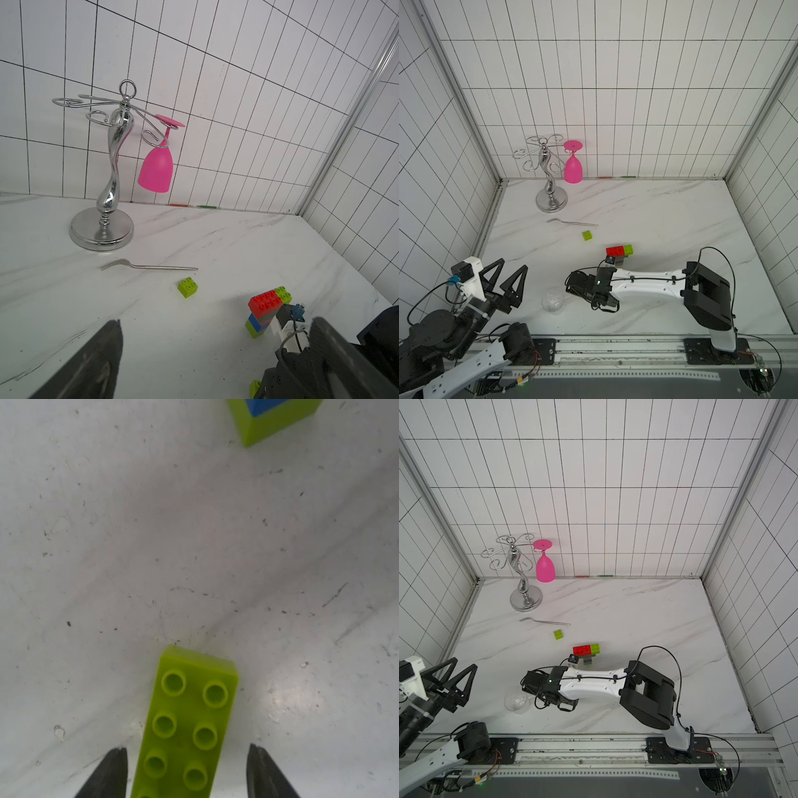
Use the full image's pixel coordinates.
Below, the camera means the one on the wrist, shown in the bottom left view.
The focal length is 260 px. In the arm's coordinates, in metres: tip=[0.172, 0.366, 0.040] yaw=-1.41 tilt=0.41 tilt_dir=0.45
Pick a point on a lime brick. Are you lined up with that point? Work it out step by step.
Lime brick: at (187, 704)
Going straight down, the gripper lands at: (188, 760)
Offset right in the picture ≈ -0.001 m
Offset up in the picture ≈ 0.019 m
Picture right, in the arm's axes = (cos(yaw), sin(yaw)) = (cos(-1.41), sin(-1.41)) = (0.160, -0.987)
Picture up, in the arm's axes = (-sin(yaw), cos(yaw)) = (0.987, 0.160)
Move = offset right · picture right + offset up · picture up = -0.001 · (0.160, -0.987) + 0.019 · (0.987, 0.160) = (0.019, 0.004) m
Goal = tip + move = (0.172, 0.366) + (0.019, 0.004) = (0.191, 0.370) m
Length of the move = √(0.019² + 0.004²) = 0.019 m
Lined up (within 0.02 m)? 0.019 < 0.02, so yes
